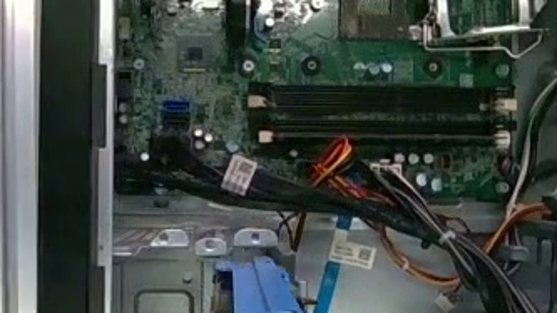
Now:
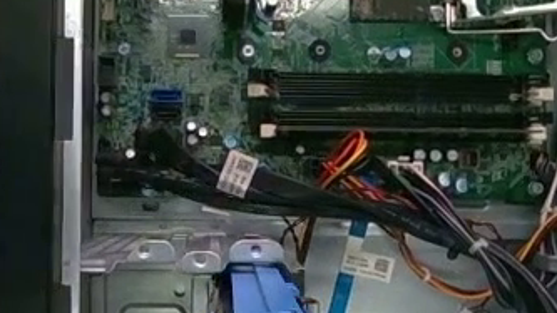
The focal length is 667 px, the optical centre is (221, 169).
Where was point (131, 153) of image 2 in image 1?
[145, 156]
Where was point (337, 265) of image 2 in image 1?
[325, 254]
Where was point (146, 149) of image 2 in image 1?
[159, 153]
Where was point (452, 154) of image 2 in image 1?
[428, 158]
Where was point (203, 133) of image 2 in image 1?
[208, 138]
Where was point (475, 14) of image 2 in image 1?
[449, 33]
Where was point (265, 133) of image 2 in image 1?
[263, 138]
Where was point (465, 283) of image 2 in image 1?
[438, 271]
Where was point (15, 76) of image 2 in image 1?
[60, 96]
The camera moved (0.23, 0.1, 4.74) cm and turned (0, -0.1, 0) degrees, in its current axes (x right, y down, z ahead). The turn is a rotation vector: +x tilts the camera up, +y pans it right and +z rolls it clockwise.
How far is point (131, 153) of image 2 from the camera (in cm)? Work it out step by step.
Same point in image 1: (145, 156)
Lens distortion: small
With the camera's turn undone = (145, 156) rotated by (0, 0.1, 0) degrees = (146, 156)
Parallax in x = 146 - 131 = 15 px
Pixels from centre = 146 - 221 = -75 px
Depth = (focal length × move right - pixels from centre × move ahead) / parallax = (667 × 0.23 - (-75) × 4.74) / 15 = (153.41 - (-355.5)) / 15 = 508.91 / 15 = 33.9 cm
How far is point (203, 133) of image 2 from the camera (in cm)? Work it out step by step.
Same point in image 1: (208, 138)
Lens distortion: small
With the camera's turn undone = (208, 138) rotated by (0, 0.1, 0) degrees = (209, 138)
Parallax in x = 209 - 203 = 6 px, too small to triangulate
Depth by eye ≈ 35.0 cm
